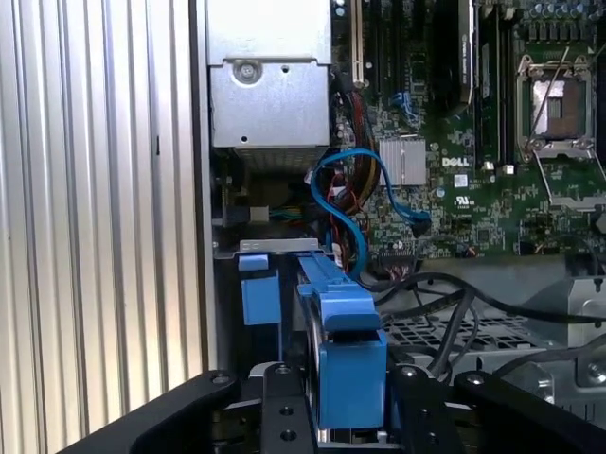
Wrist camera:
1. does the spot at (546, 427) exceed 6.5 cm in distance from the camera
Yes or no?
yes
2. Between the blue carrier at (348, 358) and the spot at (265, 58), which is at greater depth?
the spot at (265, 58)
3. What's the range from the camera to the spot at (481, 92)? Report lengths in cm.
34.4 cm
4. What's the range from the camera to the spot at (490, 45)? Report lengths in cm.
33.6 cm
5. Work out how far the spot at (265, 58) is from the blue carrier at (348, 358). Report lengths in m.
0.157 m
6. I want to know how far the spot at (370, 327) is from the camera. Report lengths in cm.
12.2 cm
